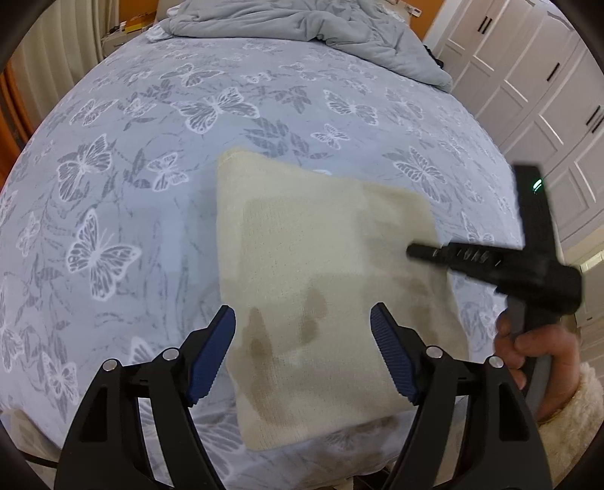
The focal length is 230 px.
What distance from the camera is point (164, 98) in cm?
33.3

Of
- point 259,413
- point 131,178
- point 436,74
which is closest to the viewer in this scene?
point 259,413

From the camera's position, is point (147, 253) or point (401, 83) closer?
point (147, 253)

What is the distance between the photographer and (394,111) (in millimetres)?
499

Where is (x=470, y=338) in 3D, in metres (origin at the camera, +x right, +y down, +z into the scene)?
(0.248, 0.137, 0.254)

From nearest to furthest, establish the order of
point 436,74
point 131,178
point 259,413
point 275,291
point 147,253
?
point 259,413 → point 275,291 → point 147,253 → point 131,178 → point 436,74

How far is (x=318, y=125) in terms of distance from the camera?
1.231 feet

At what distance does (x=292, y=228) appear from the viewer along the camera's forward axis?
20.6 cm

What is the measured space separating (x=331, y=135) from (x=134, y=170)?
32.0 centimetres

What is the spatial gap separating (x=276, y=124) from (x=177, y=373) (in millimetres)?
380

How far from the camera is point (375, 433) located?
0.180 m

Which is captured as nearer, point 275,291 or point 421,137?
point 275,291

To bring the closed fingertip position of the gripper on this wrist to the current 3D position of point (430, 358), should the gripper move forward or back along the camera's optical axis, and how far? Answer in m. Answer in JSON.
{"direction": "back", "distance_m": 0.063}

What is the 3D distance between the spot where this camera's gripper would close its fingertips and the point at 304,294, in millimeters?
53

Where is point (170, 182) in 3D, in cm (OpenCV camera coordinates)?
(-16.7, -8.0, 25.5)

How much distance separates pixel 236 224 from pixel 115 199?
0.619 ft

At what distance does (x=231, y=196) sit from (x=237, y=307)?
3.96 inches

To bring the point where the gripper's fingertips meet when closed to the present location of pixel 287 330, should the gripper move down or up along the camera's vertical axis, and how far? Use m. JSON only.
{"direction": "down", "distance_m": 0.030}

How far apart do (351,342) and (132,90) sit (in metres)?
0.624

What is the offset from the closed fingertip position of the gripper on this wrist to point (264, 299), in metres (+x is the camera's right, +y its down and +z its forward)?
(-0.028, 0.007, 0.044)

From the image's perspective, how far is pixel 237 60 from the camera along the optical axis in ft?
1.530

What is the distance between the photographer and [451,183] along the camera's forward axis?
409 millimetres

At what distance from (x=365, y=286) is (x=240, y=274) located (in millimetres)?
109

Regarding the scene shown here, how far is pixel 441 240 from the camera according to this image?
320mm

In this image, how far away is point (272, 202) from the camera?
21.2 centimetres

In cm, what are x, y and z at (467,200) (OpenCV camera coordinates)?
(35.6, -9.6, 40.1)
